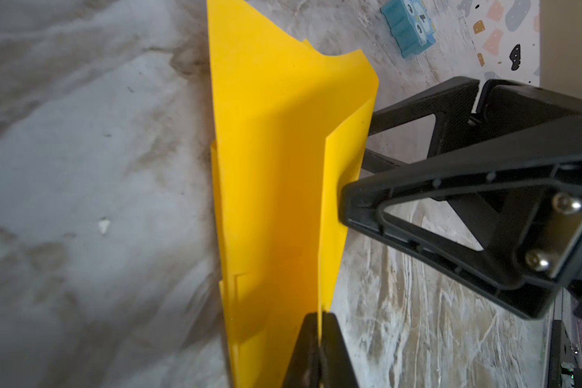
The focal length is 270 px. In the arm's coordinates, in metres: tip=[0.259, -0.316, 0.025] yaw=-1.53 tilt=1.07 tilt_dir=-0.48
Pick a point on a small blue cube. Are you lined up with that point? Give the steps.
Small blue cube: at (406, 14)
Spot straight below the gripper: (295, 331)
Gap right in the picture ≈ 0.097 m
Gap up in the picture ≈ 0.227 m
Picture right, in the arm's axes = (cos(yaw), sin(yaw)) = (cos(-1.53), sin(-1.53)) = (0.041, -0.999)
Picture up, in the arm's axes = (-sin(yaw), cos(yaw)) = (0.999, 0.041)
Move = gap right × picture right + gap up × picture up = 0.097 × (0.041, -0.999) + 0.227 × (0.999, 0.041) = (0.231, -0.088) m
Target = tip + move = (0.259, -0.316) + (0.231, -0.088) = (0.490, -0.404) m
Distance to move = √(0.231² + (-0.088)²) = 0.247 m
Lined up (within 0.02 m)? 0.247 ≥ 0.02, so no
